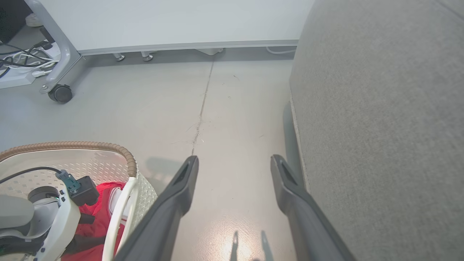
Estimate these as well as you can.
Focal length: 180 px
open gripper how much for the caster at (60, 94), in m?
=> approximately 0.061m
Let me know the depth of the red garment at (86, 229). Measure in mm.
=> approximately 285mm
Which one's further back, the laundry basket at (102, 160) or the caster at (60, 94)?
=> the caster
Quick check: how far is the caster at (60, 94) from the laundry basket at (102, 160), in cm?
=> approximately 44.0cm
